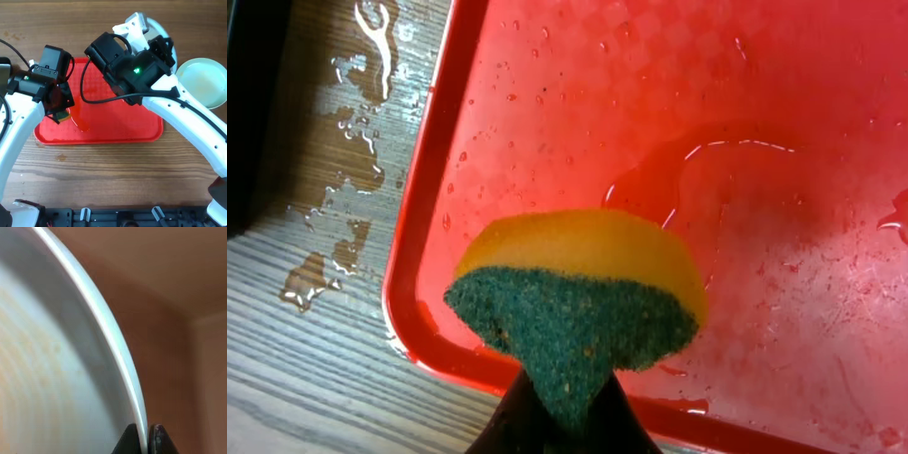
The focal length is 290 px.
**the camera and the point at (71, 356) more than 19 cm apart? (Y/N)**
N

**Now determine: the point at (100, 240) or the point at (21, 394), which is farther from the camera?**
The point at (100, 240)

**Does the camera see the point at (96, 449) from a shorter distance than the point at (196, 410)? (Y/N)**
Y

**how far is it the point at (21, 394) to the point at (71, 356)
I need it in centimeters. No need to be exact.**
3 cm

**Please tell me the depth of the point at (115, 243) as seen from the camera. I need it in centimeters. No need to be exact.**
54 cm

